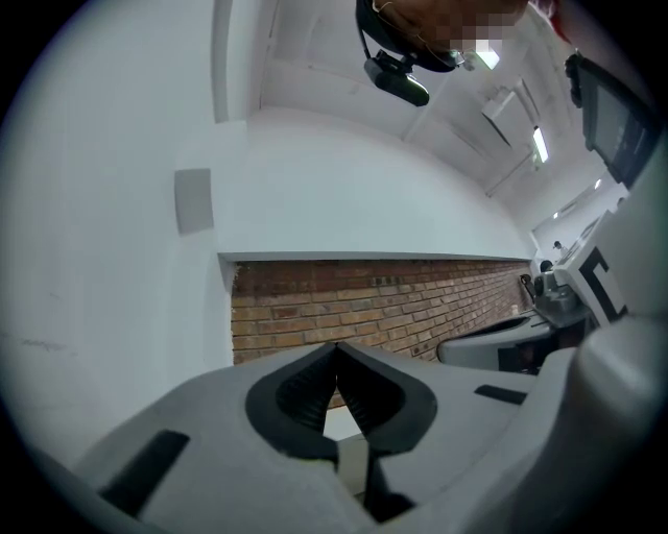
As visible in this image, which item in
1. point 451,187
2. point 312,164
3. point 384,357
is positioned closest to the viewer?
point 384,357

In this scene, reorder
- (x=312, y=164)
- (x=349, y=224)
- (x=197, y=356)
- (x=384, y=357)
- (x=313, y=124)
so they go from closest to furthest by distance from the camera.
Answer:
(x=384, y=357)
(x=197, y=356)
(x=349, y=224)
(x=312, y=164)
(x=313, y=124)

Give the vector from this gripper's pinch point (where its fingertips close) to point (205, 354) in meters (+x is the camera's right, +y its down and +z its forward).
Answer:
(-0.385, 0.204, 0.238)

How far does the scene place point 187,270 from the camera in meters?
0.399

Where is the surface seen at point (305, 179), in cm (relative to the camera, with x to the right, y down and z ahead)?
(-15.2, -46.3, 76.7)

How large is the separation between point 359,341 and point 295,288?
1.264 ft

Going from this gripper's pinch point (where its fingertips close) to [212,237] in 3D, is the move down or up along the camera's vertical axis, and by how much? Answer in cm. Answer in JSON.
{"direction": "up", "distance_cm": 15.9}

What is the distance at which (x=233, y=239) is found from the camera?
546mm

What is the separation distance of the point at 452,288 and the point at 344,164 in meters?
1.177

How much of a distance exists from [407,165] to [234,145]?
140.5cm

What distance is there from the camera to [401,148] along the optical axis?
1416 mm

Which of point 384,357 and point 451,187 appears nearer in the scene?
point 384,357

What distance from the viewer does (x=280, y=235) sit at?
612mm

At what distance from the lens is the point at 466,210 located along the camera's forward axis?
1323 millimetres

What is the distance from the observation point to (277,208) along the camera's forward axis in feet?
2.142

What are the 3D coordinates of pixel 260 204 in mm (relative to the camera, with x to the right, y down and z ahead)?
(-325, -274, 633)

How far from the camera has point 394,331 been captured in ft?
2.465

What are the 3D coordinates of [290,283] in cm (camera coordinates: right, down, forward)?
(-19.9, 7.6, 70.6)

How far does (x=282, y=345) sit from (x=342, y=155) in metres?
1.210

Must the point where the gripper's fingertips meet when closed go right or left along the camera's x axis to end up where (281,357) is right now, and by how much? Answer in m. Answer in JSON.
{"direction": "left", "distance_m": 0.039}

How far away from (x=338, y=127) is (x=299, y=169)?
0.924 metres

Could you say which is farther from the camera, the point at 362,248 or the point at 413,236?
the point at 413,236

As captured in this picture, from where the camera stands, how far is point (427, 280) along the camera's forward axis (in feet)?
3.155

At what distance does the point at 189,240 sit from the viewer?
440 millimetres

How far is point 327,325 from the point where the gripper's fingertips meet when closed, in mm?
604

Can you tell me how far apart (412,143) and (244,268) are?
95.01 inches

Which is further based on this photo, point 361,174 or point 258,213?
point 361,174
